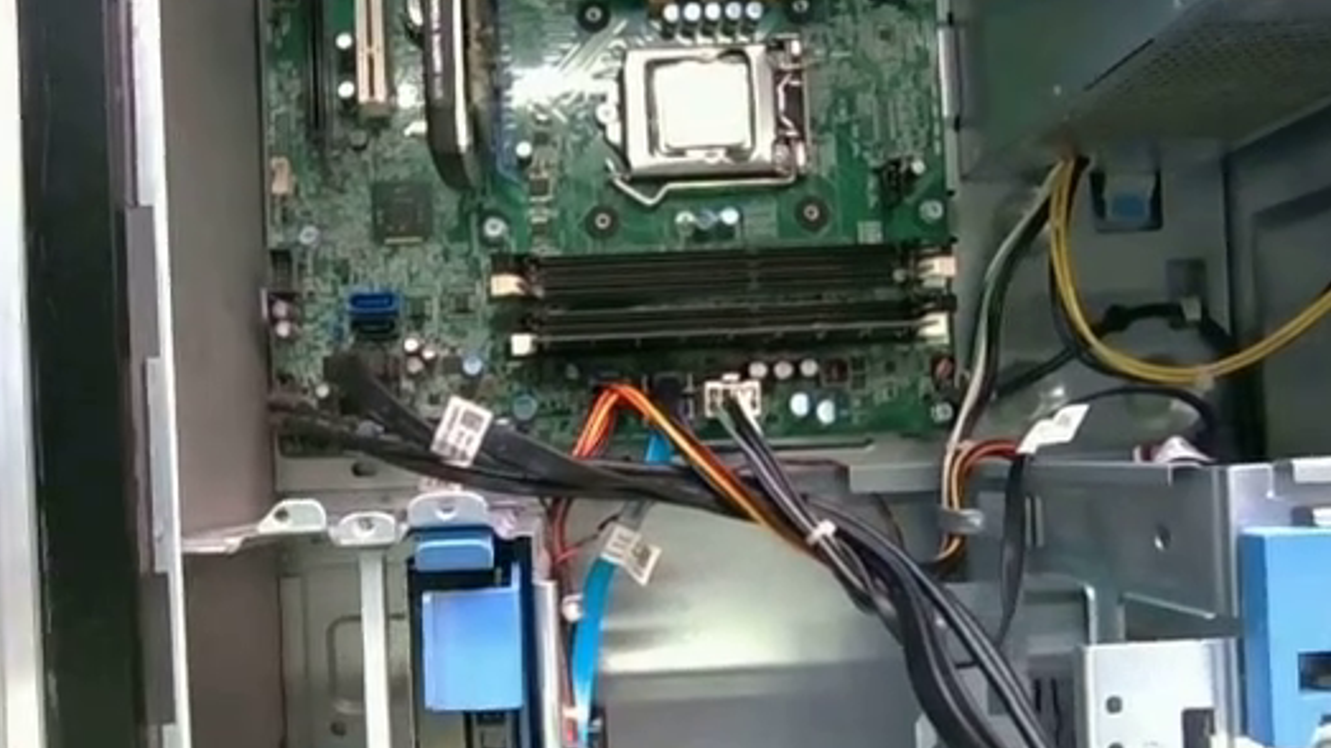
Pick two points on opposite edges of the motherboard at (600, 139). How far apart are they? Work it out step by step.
True span: about 24.3 cm
Endpoints: (268, 139), (942, 139)
Span in pixels = 942 - 268 = 674 px
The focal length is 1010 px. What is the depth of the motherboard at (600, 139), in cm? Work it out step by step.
Distance from the camera = focal length * true span / span in pixels = 1010 * 24.3 / 674 = 36.4 cm
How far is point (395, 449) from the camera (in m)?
0.302
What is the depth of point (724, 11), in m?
0.359
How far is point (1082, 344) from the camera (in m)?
0.333
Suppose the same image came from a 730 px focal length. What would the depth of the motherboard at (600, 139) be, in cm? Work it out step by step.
Distance from the camera = focal length * true span / span in pixels = 730 * 24.3 / 674 = 26.3 cm
